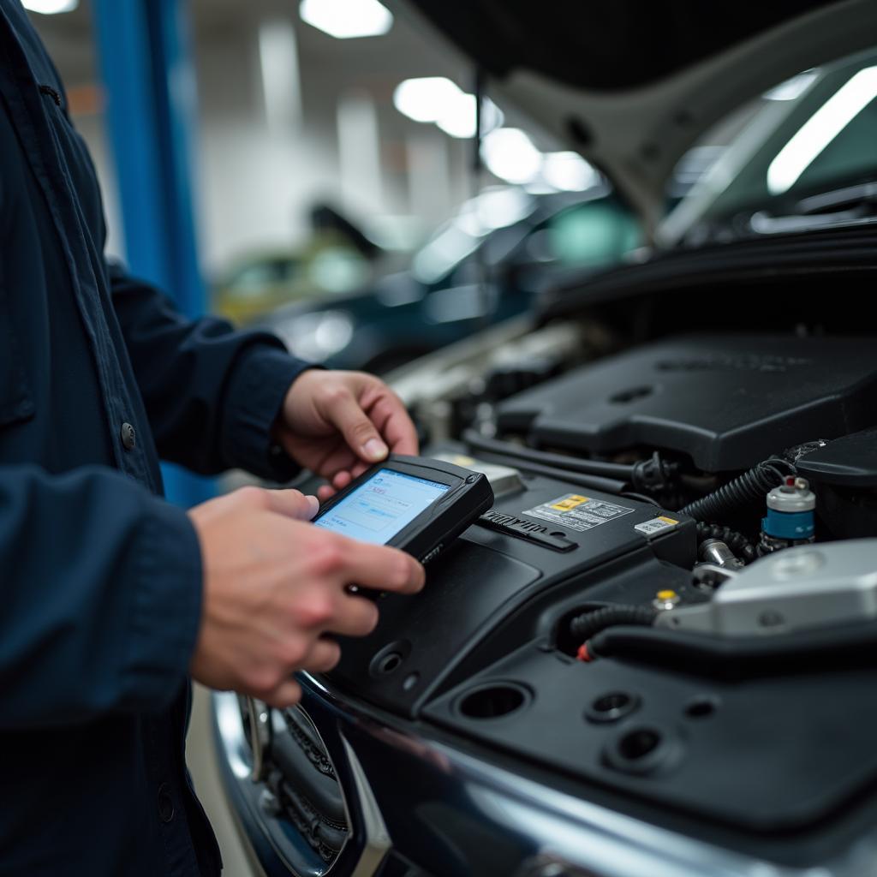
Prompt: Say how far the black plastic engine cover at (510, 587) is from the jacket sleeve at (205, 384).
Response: 21.7 inches

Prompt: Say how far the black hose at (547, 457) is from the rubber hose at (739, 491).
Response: 10.8 inches

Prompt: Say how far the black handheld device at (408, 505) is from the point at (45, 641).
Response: 14.8 inches

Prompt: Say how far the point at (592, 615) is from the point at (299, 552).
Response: 10.5 inches

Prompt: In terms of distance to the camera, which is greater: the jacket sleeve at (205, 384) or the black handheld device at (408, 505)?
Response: the jacket sleeve

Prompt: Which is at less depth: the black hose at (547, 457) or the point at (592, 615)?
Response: the point at (592, 615)

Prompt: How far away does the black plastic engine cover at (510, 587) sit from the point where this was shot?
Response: 43.4 inches

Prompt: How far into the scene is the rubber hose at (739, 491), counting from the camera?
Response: 48.4 inches

